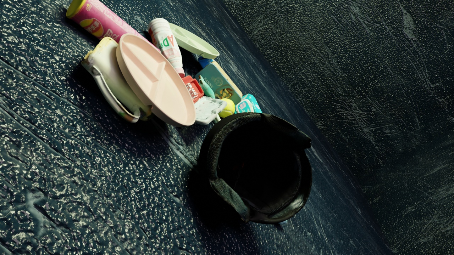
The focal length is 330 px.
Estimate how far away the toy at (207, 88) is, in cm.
107.5
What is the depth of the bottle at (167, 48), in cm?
95.7
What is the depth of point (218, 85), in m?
1.098
